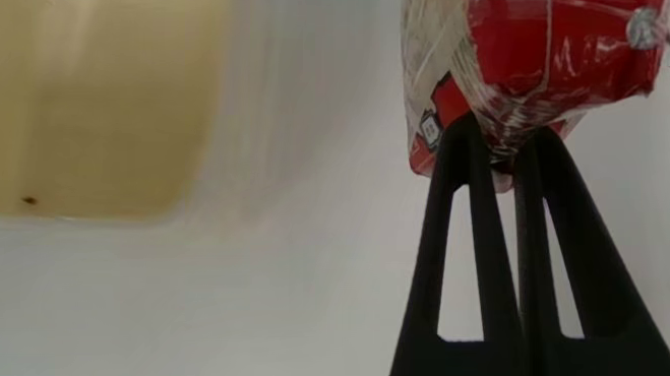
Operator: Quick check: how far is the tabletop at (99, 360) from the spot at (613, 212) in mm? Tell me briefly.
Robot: Close to 217 millimeters.
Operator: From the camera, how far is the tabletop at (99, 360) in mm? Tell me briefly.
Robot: It's about 266 millimeters away.
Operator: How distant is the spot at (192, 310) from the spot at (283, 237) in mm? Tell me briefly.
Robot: ~44 millimeters
